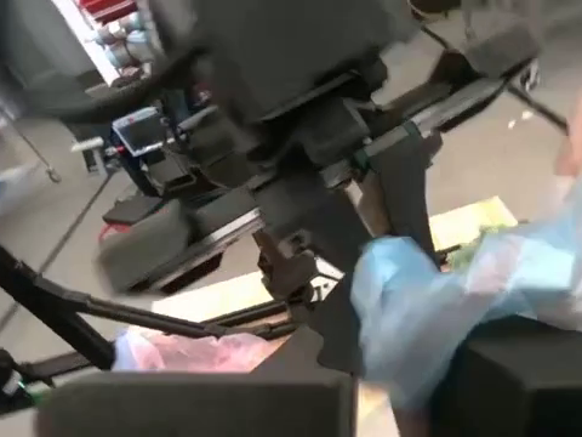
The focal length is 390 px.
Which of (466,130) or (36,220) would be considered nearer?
(466,130)

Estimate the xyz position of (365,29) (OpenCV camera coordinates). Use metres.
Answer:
(0.022, -0.055, 0.112)

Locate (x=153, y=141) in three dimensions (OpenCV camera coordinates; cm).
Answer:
(-84.6, -47.8, 251.7)

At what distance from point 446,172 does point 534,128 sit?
2.029 feet

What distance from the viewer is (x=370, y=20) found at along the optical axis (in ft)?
0.362

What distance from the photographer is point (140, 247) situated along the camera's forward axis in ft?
0.478

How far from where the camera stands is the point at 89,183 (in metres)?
4.023

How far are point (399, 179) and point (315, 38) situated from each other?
60mm

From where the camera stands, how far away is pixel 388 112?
0.525ft

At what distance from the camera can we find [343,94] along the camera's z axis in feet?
0.486

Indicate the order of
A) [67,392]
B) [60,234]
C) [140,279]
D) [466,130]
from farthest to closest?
[60,234] > [466,130] > [140,279] > [67,392]

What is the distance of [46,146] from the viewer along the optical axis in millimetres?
5543

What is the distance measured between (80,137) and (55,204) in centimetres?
154.4

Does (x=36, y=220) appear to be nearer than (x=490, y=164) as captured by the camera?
No

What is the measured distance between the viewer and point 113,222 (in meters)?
2.372

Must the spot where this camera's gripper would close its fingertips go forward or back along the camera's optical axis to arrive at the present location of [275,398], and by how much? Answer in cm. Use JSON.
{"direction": "back", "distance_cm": 7.3}

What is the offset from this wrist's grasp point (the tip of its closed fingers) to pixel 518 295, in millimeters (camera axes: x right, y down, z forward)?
(17, -6, -47)

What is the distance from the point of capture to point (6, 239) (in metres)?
3.656

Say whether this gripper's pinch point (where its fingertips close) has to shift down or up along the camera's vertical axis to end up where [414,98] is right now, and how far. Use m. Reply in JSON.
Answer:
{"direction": "up", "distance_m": 0.070}

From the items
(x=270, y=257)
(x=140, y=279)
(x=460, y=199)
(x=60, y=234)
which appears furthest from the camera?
(x=60, y=234)

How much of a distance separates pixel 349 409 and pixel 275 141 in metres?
0.109

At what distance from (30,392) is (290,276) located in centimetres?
59.3

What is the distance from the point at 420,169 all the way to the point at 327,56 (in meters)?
0.059

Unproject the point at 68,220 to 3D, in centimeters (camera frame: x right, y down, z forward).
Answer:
(-188.3, 1.6, 350.0)

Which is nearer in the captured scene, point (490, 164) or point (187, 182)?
point (490, 164)

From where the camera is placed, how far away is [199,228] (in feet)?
0.507

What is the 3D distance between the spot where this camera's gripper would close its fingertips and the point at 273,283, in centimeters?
50.9
